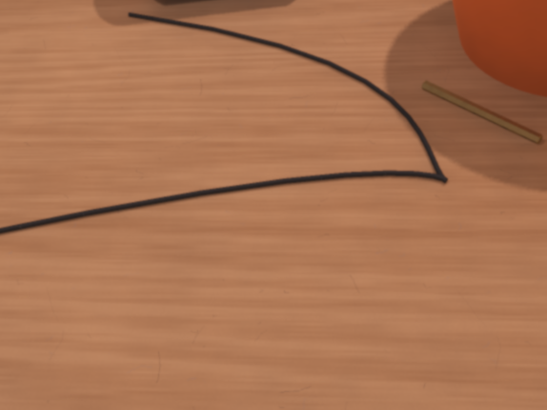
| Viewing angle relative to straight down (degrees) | 43 |
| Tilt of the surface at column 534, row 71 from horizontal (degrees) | 75 |
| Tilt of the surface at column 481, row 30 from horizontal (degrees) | 76 |
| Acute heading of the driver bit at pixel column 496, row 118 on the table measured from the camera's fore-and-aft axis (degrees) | 46 |
